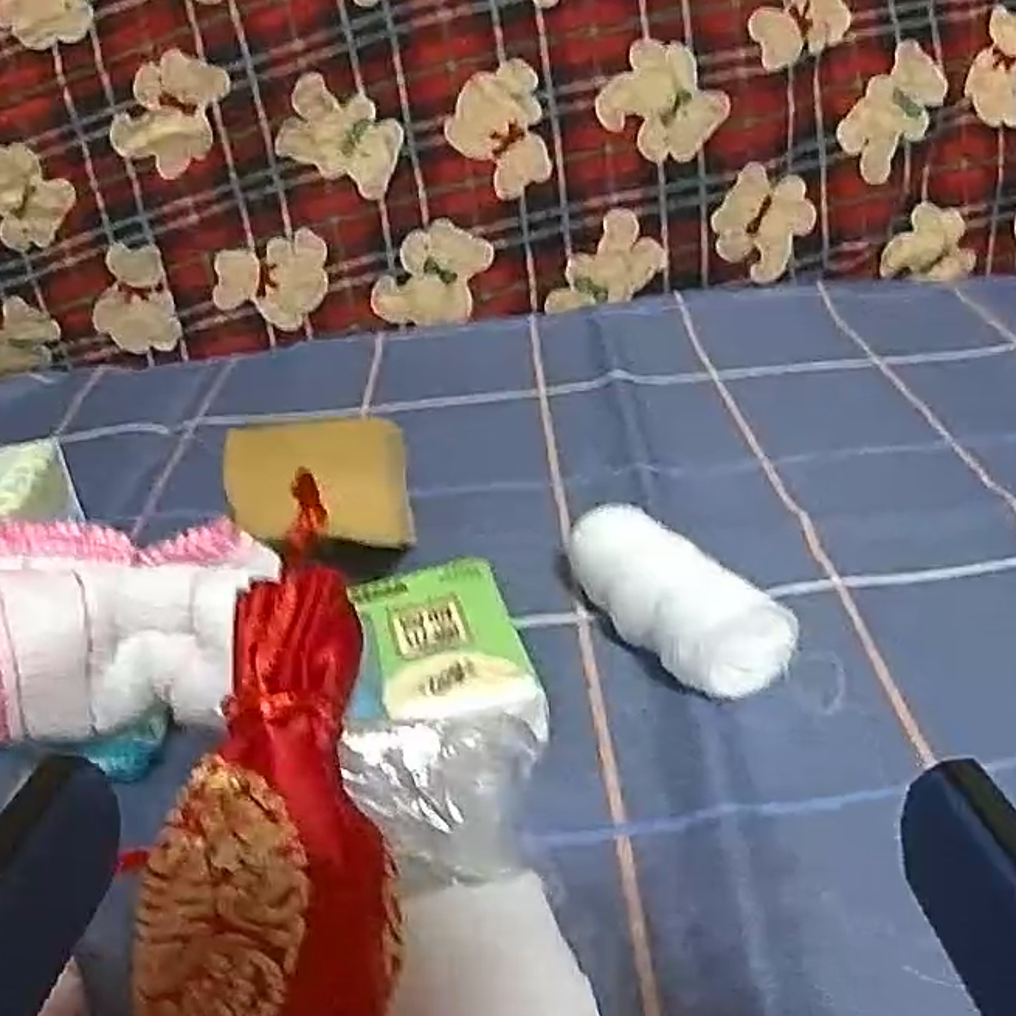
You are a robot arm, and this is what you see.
Operator: Looking at the picture, what's the actual width of the white cloth roll at pixel (725, 638)?
Robot: Approximately 3.4 cm.
Operator: Tell me the distance from the viewpoint to the white cloth roll at pixel (725, 638).
Robot: The camera is 26.5 cm from the white cloth roll at pixel (725, 638).
Operator: How far away from the viewer does the red pouch at pixel (267, 911) sit?
Robot: Estimated at 14.9 cm.
